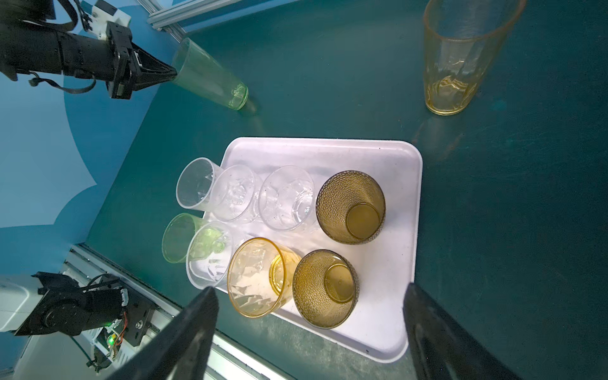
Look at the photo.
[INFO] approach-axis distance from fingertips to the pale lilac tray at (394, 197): 21 centimeters
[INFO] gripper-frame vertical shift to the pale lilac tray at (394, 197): Down 7 centimeters
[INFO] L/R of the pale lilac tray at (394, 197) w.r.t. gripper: Right
